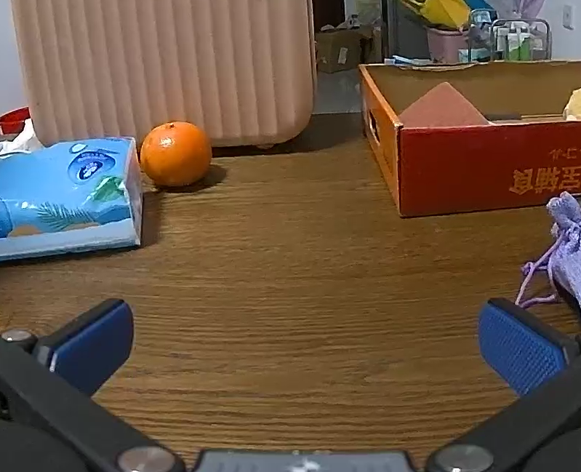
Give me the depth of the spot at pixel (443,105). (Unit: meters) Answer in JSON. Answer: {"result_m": 0.420}
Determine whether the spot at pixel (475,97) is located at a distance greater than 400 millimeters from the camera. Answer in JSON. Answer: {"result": true}
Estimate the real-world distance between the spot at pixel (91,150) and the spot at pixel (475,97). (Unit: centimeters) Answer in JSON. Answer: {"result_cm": 40.8}
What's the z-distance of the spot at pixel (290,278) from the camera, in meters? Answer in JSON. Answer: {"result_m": 0.336}
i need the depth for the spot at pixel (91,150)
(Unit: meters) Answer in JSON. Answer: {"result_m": 0.393}
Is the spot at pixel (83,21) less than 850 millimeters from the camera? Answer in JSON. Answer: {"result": true}
